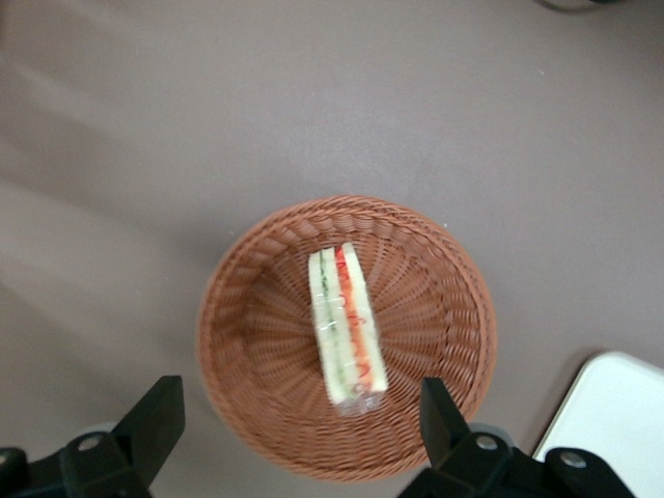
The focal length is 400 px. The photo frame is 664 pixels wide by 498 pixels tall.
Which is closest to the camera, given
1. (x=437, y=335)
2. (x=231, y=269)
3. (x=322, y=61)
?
(x=231, y=269)

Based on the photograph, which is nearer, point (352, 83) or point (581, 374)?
point (352, 83)

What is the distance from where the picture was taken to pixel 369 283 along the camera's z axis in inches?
16.43

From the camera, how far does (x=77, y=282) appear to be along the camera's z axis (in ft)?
1.449

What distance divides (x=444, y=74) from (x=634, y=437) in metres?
0.460

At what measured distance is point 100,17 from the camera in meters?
0.404

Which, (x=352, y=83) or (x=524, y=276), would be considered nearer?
(x=352, y=83)

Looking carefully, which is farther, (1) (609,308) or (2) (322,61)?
(1) (609,308)

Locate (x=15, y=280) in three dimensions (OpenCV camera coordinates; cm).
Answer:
(-35.3, 2.9, 44.1)

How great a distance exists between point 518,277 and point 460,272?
0.335 feet

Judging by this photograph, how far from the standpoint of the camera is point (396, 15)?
40.1cm

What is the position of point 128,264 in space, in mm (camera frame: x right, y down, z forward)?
(-226, 10, 439)

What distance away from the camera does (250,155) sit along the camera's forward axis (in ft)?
1.382

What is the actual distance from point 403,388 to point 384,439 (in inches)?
2.24

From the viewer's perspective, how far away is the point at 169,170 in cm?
42.4

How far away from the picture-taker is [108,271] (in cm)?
44.0

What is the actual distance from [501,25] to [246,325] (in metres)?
0.405

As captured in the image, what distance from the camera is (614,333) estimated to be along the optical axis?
1.463ft

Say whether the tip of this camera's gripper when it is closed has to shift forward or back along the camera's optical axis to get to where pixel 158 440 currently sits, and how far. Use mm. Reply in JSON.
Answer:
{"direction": "back", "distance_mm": 37}

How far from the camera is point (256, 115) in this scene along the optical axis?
41.6 cm

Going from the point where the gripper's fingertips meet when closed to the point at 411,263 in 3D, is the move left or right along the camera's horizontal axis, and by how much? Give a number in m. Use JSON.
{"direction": "right", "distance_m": 0.092}

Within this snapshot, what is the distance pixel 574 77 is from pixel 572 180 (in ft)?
0.340

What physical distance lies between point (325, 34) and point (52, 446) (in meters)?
0.553

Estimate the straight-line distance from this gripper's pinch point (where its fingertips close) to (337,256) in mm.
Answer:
234

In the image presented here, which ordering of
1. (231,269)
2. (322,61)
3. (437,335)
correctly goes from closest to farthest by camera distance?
(231,269)
(322,61)
(437,335)

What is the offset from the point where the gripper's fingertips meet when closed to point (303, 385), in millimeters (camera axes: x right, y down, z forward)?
(-23, 92, 279)

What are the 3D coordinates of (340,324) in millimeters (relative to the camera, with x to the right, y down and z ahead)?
(5, 60, 345)
